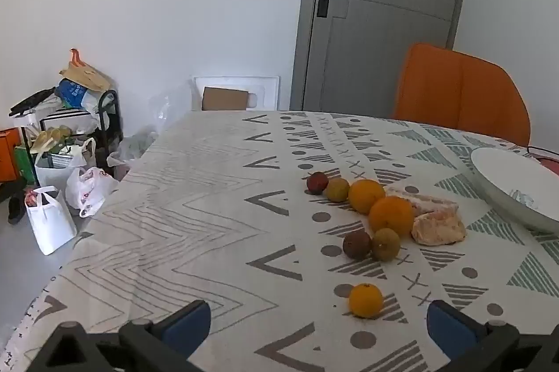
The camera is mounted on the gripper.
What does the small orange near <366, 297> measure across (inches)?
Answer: About 1.0 inches.
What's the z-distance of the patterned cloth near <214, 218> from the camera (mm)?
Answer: About 302 millimetres.
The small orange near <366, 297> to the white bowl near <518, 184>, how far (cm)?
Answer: About 37.4 centimetres.
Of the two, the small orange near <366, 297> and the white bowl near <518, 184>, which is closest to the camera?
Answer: The small orange.
